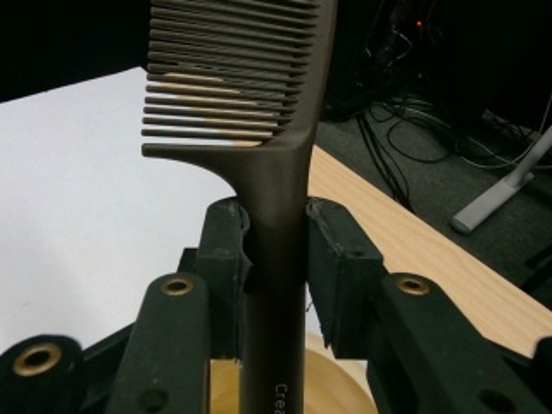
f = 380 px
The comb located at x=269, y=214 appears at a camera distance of 88 mm.
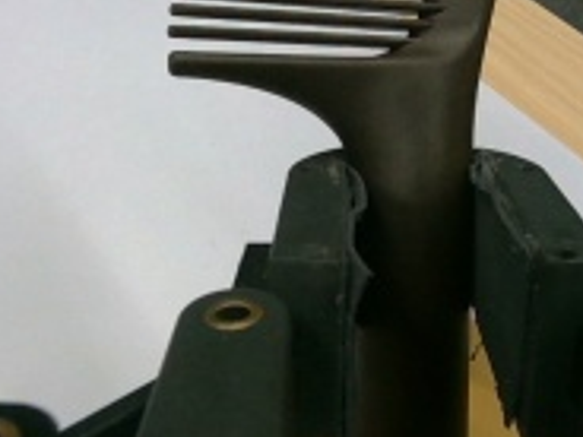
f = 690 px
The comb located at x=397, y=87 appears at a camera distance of 82 mm.
